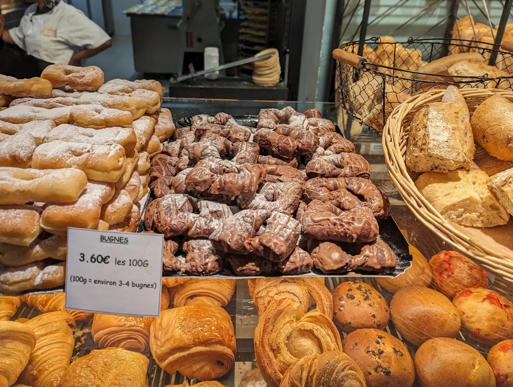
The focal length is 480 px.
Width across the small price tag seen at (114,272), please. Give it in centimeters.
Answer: 10cm
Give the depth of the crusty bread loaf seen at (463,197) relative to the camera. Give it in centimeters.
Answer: 62cm
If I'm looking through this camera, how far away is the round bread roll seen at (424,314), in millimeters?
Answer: 561mm
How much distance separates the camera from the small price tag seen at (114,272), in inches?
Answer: 19in
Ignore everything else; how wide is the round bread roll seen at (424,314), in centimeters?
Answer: 9cm
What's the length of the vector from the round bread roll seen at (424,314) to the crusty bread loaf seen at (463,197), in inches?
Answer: 7in
